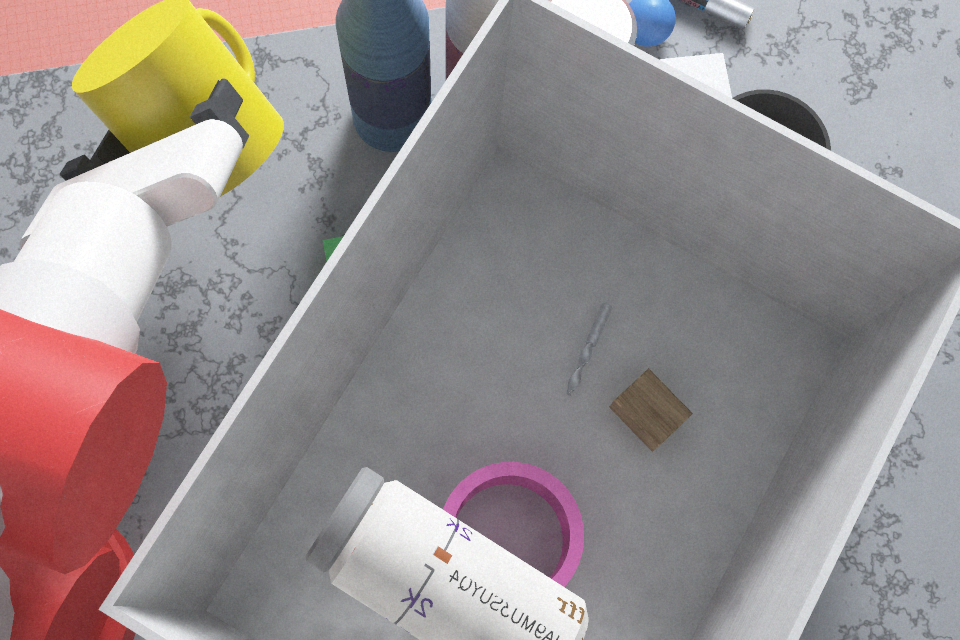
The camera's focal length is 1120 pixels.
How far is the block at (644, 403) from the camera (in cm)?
75.9
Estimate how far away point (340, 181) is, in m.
0.836
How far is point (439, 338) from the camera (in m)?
0.804
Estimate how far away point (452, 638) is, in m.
0.595
